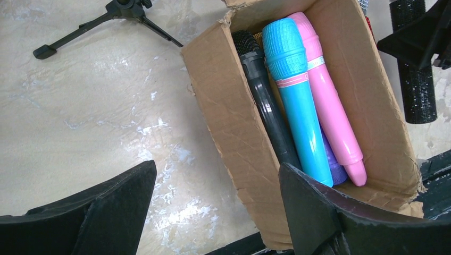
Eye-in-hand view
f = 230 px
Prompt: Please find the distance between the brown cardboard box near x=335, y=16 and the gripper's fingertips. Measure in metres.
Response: 0.220

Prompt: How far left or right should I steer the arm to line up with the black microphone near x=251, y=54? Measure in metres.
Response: 0.032 to the right

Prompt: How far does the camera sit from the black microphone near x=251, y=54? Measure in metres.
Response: 0.254

